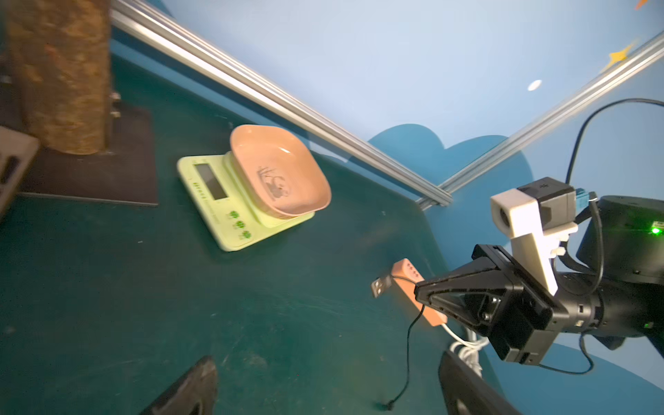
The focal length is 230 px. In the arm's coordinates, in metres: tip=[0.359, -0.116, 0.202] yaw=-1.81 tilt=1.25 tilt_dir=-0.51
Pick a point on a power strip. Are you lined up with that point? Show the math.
Power strip: pixel (406, 271)
Spot straight below the gripper: (196, 394)
Gap right in the picture ≈ 0.340 m
Gap up in the picture ≈ 0.214 m
Picture right, in the arm's axes = (cos(yaw), sin(yaw)) = (cos(-1.81), sin(-1.81)) = (-0.237, -0.972)
Picture up, in the arm's axes = (-sin(yaw), cos(yaw)) = (0.972, -0.237)
Move = gap right × picture right + gap up × picture up = 0.340 × (-0.237, -0.972) + 0.214 × (0.972, -0.237) = (0.127, -0.381) m
Target = tip + move = (0.359, -0.116) + (0.127, -0.381) = (0.486, -0.497) m
Length of the move = √(0.127² + (-0.381)²) = 0.402 m
Lined up (within 0.02 m)? 0.402 ≥ 0.02, so no
